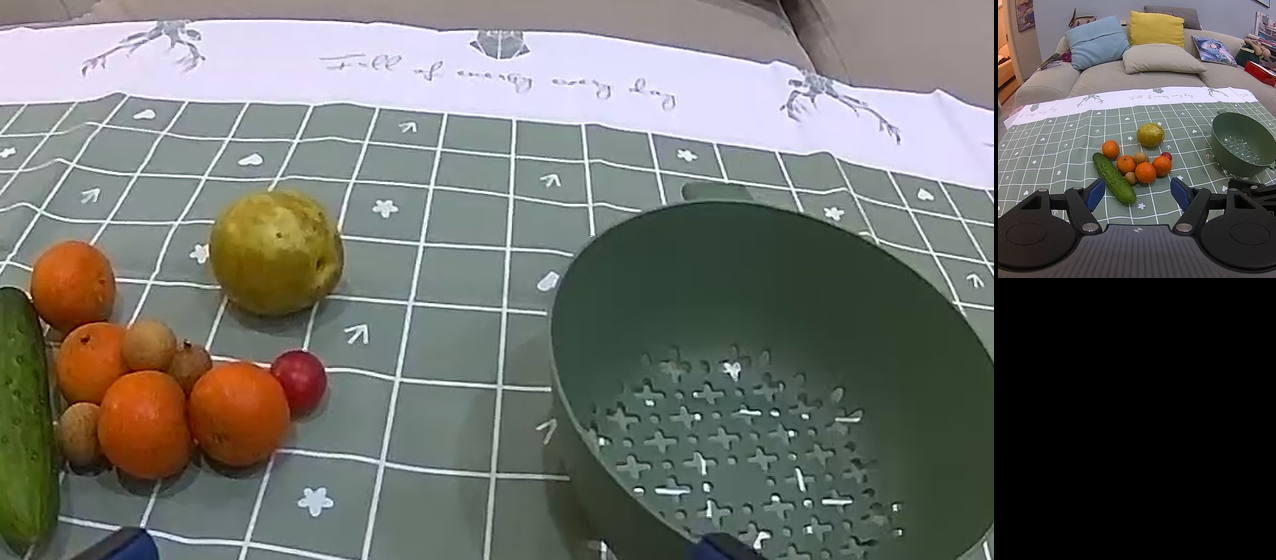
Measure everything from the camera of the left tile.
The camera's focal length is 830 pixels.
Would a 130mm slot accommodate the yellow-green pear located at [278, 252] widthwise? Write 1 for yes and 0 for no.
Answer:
1
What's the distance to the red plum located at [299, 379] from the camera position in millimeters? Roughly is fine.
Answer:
356mm
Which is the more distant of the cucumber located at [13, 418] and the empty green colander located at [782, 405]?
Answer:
the empty green colander
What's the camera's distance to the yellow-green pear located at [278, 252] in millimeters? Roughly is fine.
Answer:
373mm
